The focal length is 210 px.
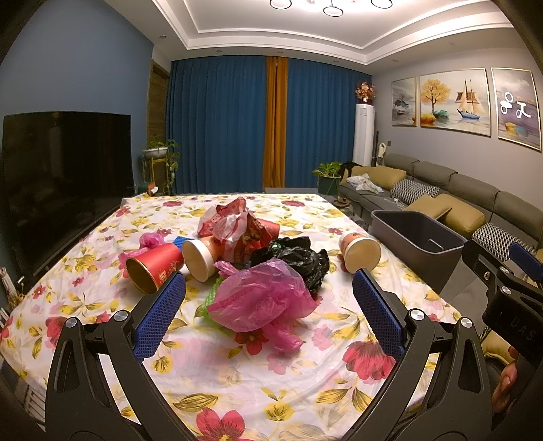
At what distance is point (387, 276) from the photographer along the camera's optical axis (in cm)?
32.2

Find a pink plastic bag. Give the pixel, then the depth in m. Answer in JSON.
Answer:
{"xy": [260, 297], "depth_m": 0.199}

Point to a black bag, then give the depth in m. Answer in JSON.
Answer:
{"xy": [298, 258], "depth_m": 0.275}

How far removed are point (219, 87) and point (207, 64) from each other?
520 millimetres

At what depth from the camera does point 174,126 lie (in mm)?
2951

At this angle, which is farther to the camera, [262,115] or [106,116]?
[262,115]

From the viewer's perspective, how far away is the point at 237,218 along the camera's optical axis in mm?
314

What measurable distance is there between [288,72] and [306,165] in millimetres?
1684

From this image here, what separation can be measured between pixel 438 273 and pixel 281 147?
3.23m

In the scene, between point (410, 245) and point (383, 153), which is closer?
point (410, 245)

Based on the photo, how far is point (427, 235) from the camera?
19.23 inches

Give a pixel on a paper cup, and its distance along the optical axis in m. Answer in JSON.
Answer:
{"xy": [359, 250], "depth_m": 0.328}

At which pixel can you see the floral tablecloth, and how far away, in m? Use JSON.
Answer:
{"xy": [237, 366], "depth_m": 0.173}

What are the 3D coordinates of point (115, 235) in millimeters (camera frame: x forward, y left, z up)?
(436, 412, -53)

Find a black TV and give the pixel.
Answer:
[63,182]

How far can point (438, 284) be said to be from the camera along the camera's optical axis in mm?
349

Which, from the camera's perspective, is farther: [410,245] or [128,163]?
[128,163]

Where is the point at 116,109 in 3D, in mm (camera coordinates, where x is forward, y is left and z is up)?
(1425, 1525, 1062)

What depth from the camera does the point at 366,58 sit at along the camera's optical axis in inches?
97.04

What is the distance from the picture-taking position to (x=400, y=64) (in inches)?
82.48

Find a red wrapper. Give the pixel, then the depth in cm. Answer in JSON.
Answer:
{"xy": [237, 227], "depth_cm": 30.9}

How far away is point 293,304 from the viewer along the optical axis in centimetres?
21.2

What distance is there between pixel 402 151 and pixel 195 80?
3.52 m
